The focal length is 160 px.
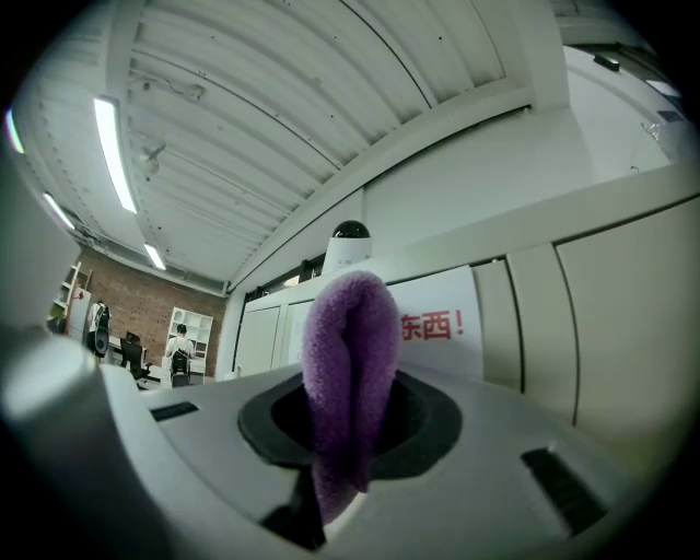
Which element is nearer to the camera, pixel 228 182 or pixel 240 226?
pixel 228 182

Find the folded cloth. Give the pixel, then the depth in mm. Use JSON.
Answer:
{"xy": [348, 372], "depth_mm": 68}

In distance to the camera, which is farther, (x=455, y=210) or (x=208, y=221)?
(x=208, y=221)

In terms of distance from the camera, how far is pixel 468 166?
1.857ft

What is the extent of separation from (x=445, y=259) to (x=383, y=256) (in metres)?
0.06

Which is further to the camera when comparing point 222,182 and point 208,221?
point 208,221

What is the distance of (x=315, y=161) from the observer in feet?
3.41

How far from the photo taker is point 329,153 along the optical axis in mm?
979

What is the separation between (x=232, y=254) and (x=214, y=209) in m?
1.10

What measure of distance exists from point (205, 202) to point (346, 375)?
2141 millimetres

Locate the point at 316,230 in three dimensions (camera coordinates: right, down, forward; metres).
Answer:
(-0.298, -0.383, 1.378)

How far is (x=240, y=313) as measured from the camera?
10.546 ft

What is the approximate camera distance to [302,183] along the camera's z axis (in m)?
1.23

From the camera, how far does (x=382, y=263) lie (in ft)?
0.47

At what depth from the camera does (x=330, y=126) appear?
2.642 ft

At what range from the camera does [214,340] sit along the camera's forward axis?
3.24 m

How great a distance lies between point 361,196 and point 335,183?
0.24 meters

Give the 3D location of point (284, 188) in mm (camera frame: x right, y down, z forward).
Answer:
(-567, -736, 1264)
